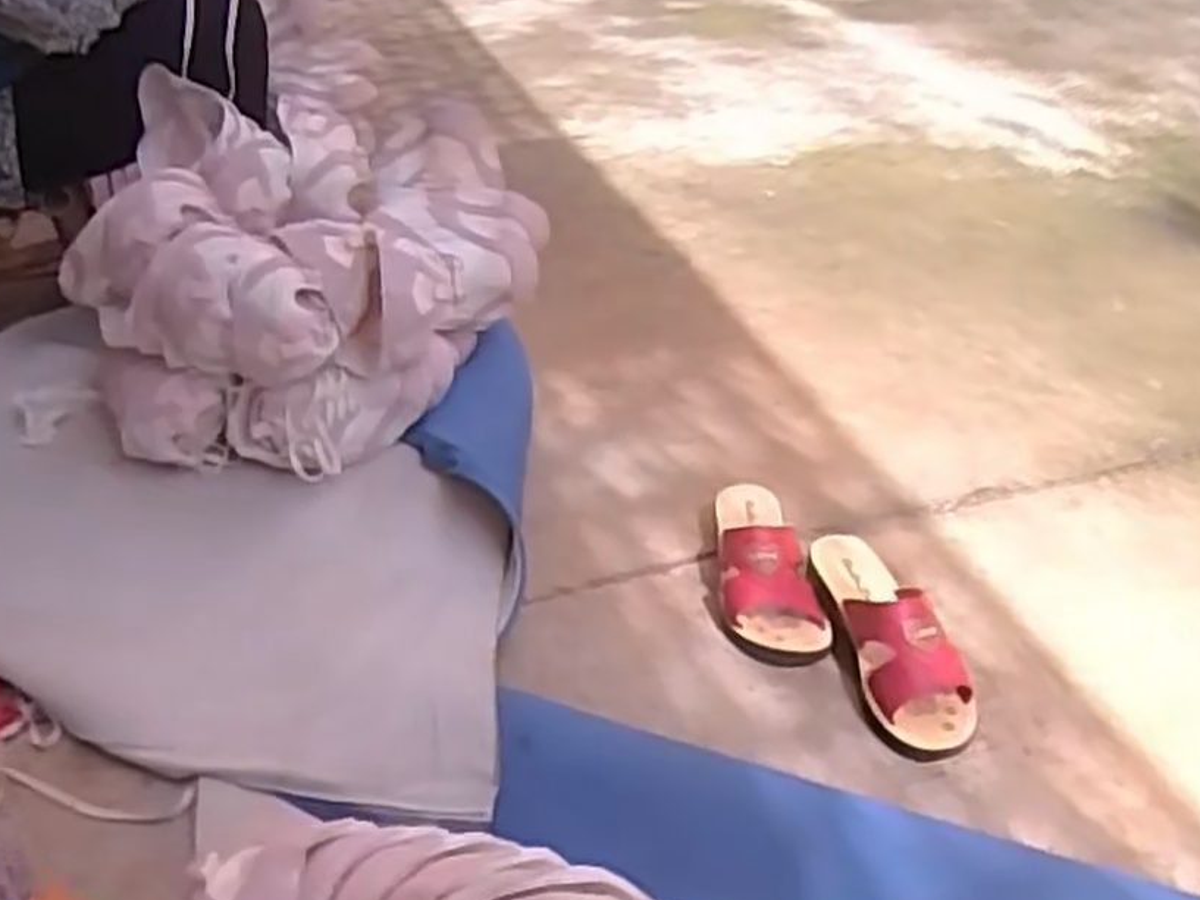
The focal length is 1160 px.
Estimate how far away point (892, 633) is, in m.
0.974
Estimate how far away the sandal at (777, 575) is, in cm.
111.2
